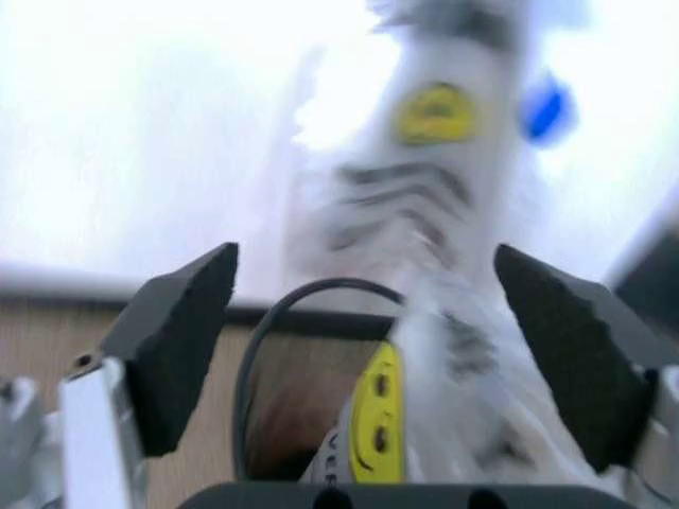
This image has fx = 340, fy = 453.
the point at (174, 477) range from camera - 18 inches
depth of the point at (184, 104) - 15 inches
more distant of the point at (139, 186) / the point at (238, 319) - the point at (238, 319)
distant one of the point at (328, 31), the point at (112, 200) - the point at (112, 200)
the point at (58, 179) camera depth - 16 inches
